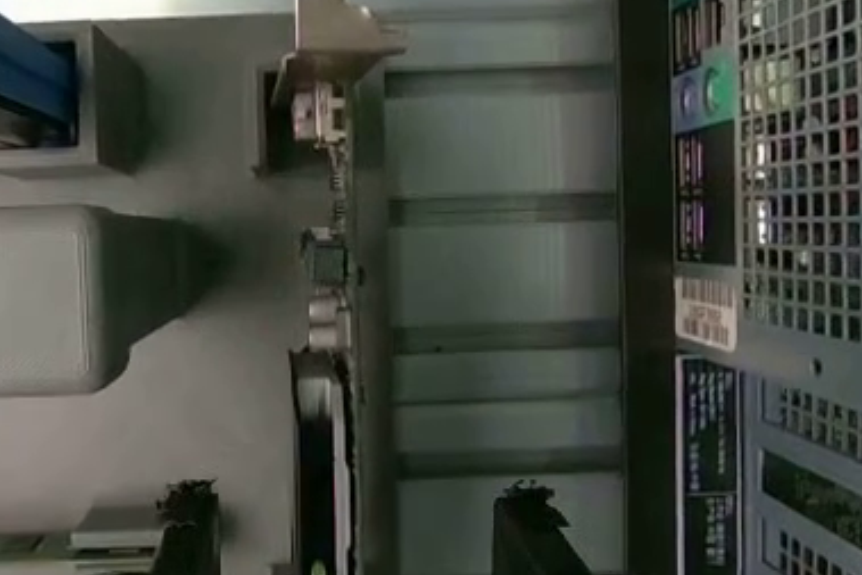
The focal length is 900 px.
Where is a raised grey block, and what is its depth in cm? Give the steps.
Position in the image: (37, 294)
Edge pixels: (71, 205), (71, 394)
Size in pixels = 394 - 205 = 189 px
True size ~ 2.8 cm
Distance from the camera = focal length * true size / size in pixels = 900 * 2.8 / 189 = 13.3 cm
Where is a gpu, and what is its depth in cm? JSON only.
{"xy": [328, 448], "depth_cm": 19.9}
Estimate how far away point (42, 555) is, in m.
0.255
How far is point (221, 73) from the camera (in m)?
0.273
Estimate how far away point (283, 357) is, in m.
0.274
